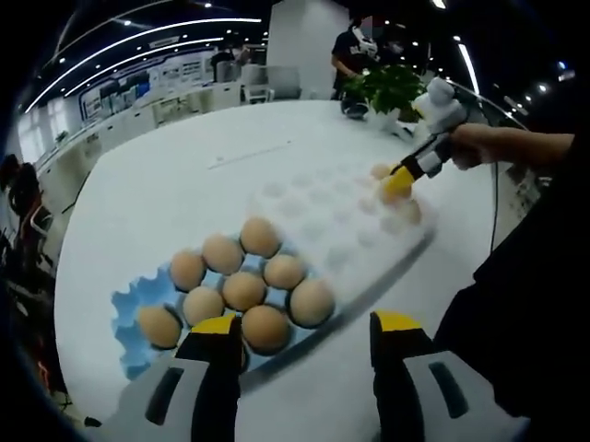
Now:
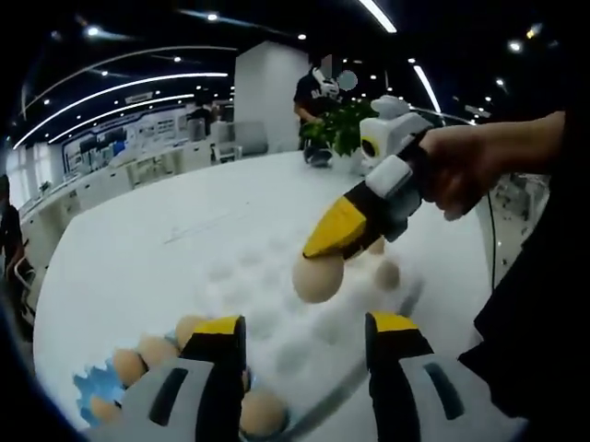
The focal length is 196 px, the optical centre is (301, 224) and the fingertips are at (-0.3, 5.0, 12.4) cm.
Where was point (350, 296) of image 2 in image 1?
[383, 222]
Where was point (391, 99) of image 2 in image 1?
[441, 84]
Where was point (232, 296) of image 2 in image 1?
[287, 210]
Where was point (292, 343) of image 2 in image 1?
[337, 249]
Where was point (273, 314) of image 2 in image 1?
[322, 225]
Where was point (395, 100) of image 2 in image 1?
[444, 85]
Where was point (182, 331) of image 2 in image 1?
[250, 231]
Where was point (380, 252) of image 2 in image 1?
[408, 195]
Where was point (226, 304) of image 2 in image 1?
[281, 215]
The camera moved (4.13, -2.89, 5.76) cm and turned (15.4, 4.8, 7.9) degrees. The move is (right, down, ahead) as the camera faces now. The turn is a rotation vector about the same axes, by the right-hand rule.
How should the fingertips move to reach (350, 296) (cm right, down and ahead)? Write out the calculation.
Same point in image 1: (383, 222)
Lens distortion: too large to triangulate
Depth ≈ 21.6 cm
Right of the camera ≈ 5.9 cm
Down from the camera ≈ 8.6 cm
Offset = (right, down, depth) - fingertips = (5.9, 8.6, 21.6) - (-0.3, 5.0, 12.4) = (6.2, 3.6, 9.2) cm
Is that point where the fingertips would close? no
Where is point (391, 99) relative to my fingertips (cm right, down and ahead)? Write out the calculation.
Same point in image 1: (441, 84)
Lens distortion: too large to triangulate
Depth ≈ 16.5 cm
Right of the camera ≈ 9.8 cm
Down from the camera ≈ -13.6 cm
Offset = (right, down, depth) - fingertips = (9.8, -13.6, 16.5) - (-0.3, 5.0, 12.4) = (10.1, -18.6, 4.1) cm
Is that point where the fingertips would close? no
